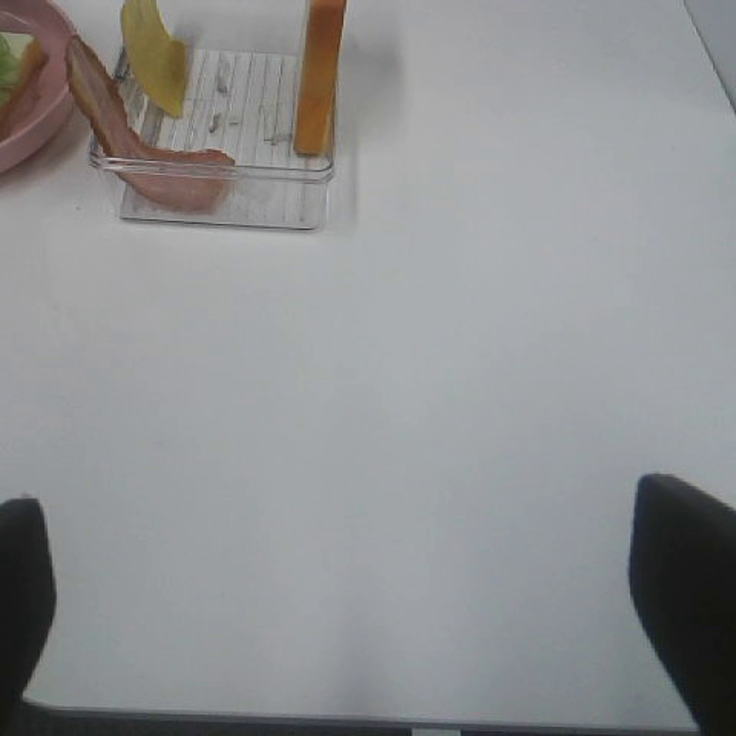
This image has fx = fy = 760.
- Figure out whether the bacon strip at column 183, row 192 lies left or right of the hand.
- Left.
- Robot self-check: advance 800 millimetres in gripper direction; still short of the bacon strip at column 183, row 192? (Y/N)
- N.
